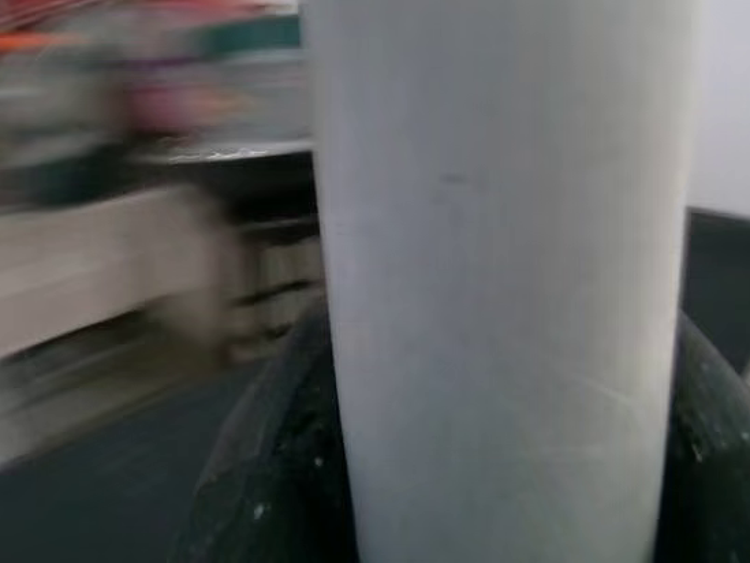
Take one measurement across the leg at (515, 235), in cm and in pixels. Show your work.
Real span ≈ 3.7 cm
Edges: (323, 235), (683, 235)
Span in pixels = 683 - 323 = 360 px
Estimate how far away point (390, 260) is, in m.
0.052
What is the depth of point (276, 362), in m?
0.066
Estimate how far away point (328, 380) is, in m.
0.062
